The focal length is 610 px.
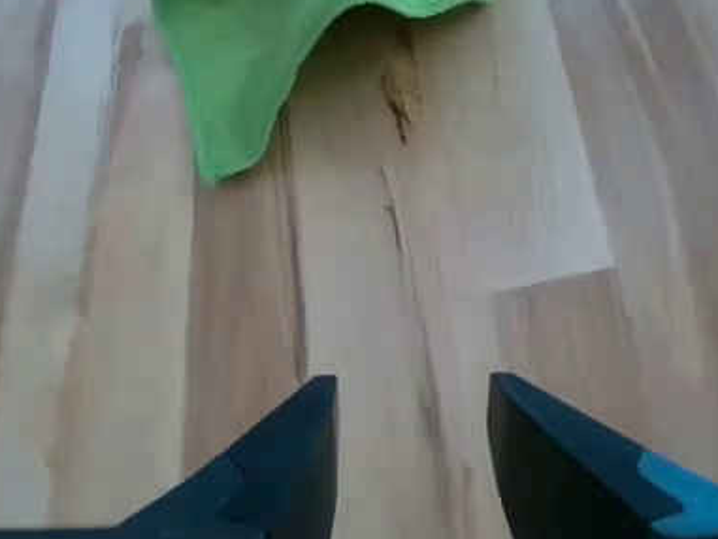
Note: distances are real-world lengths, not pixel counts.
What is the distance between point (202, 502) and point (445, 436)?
10.5 cm

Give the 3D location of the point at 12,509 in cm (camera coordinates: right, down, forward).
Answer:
(-11.9, 8.2, 20.4)

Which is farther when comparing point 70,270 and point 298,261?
point 70,270

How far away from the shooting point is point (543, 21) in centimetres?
19.3

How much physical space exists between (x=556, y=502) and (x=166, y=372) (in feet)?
0.500

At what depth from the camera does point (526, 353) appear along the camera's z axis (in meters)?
0.157

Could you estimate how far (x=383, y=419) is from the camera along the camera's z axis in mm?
165

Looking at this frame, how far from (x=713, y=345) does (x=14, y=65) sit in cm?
32.8

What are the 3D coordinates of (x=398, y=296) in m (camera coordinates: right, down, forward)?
(0.012, 0.008, 0.178)

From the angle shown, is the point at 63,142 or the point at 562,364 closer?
the point at 562,364

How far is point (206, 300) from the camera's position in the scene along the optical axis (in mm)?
205

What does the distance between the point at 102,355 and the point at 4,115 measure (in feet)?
0.502

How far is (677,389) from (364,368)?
0.080 m

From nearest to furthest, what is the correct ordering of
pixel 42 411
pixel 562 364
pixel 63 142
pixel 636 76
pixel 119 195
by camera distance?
1. pixel 562 364
2. pixel 636 76
3. pixel 42 411
4. pixel 119 195
5. pixel 63 142

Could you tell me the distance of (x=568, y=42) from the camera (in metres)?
0.187

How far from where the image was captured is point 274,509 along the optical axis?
6.0cm

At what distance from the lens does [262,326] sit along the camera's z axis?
0.630 feet

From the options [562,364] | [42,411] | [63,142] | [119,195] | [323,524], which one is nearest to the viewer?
[323,524]

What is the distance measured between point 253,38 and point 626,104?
13.7 cm

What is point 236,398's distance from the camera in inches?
7.32

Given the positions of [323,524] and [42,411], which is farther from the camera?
[42,411]

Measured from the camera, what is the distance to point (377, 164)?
19.8 cm

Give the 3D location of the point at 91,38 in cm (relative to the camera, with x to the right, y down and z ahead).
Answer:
(-12.5, -10.8, 28.9)
